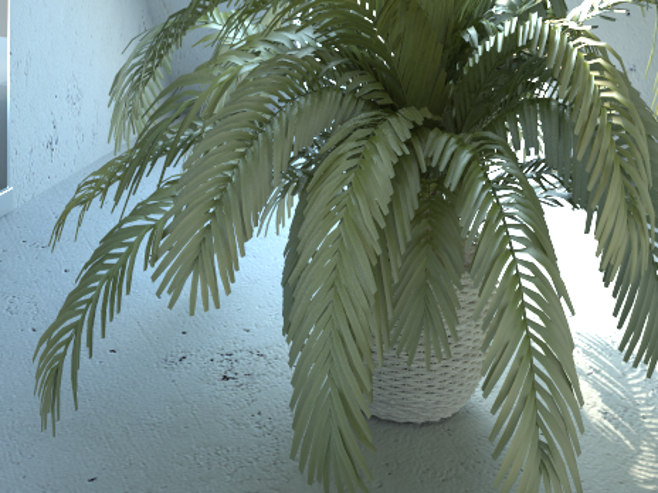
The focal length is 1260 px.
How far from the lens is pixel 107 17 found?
10.3ft

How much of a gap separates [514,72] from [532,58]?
0.23 ft

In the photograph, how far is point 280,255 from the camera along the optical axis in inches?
106

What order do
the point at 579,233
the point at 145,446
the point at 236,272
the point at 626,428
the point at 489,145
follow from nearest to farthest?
the point at 489,145
the point at 145,446
the point at 626,428
the point at 236,272
the point at 579,233

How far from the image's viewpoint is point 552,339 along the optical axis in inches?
62.1

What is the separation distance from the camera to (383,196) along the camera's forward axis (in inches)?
63.9

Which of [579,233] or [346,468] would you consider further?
[579,233]

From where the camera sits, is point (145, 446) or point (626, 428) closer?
point (145, 446)

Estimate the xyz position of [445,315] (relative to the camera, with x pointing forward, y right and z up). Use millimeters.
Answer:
(1751, 160, -93)

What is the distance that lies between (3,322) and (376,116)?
859mm

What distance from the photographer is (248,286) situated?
8.30ft

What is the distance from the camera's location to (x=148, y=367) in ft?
7.10

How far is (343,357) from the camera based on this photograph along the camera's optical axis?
63.0 inches

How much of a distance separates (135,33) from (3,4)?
724 millimetres

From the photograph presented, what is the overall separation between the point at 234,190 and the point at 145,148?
21 cm

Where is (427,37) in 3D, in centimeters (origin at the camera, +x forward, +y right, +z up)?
(181, 14, 30)

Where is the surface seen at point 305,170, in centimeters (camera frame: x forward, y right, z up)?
(187, -4, 11)

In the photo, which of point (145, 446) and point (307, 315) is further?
point (145, 446)

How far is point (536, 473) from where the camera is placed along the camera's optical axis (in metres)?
1.55

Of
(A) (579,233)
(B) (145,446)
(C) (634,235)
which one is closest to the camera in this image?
(C) (634,235)

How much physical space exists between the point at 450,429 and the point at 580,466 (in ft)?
0.68

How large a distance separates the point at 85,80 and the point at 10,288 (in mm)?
821

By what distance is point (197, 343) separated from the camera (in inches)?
89.3
